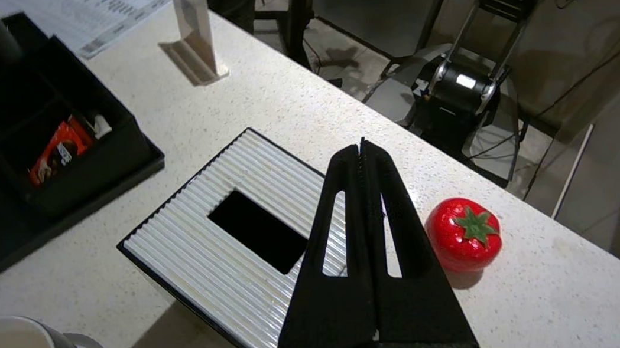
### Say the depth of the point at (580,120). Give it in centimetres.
122.6 cm

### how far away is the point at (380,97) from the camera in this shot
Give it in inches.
52.8 in

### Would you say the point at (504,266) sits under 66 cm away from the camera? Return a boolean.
True

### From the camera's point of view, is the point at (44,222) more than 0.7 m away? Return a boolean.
False

